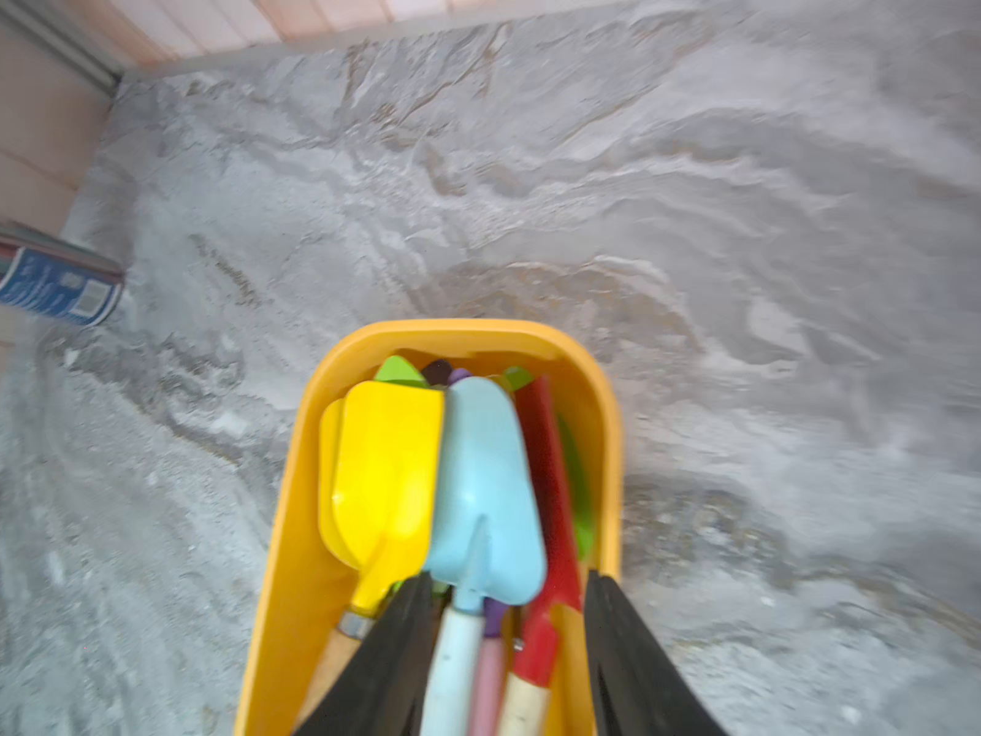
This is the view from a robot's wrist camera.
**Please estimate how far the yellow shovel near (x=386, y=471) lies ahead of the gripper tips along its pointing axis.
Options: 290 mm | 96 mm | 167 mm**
96 mm

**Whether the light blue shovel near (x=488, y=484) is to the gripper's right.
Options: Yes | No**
No

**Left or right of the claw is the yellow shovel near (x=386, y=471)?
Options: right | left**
left

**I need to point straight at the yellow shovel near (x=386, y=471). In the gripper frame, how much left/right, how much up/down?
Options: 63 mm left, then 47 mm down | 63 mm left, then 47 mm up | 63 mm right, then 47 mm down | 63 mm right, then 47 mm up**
63 mm left, then 47 mm down

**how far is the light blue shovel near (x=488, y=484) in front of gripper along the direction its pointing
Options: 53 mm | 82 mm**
82 mm

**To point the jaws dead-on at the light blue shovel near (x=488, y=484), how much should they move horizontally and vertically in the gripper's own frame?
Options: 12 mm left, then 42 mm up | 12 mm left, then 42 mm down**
12 mm left, then 42 mm down

